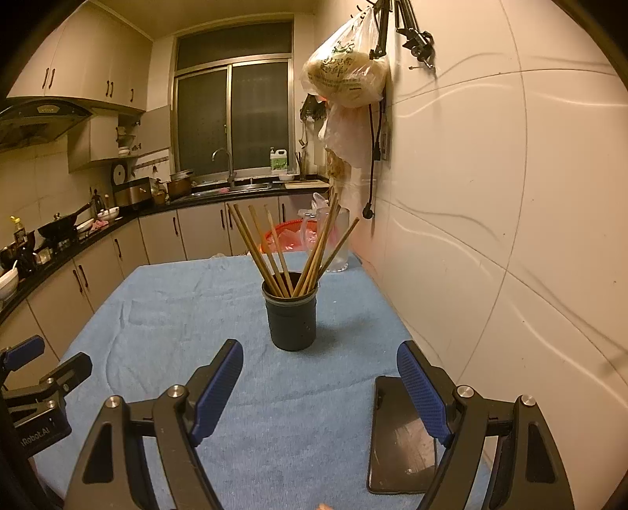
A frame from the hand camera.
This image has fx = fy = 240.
**whats closer to the camera the dark round holder at (293,318) or the point at (334,179)**
The dark round holder at (293,318)

**What's the range from the camera to the dark phone at (397,443)?**
0.21 metres

**Along the viewing direction, how far away is the point at (134,160)?**
1.58 metres

**Tell me the distance from the camera to the point at (199,96).**
1.53 metres

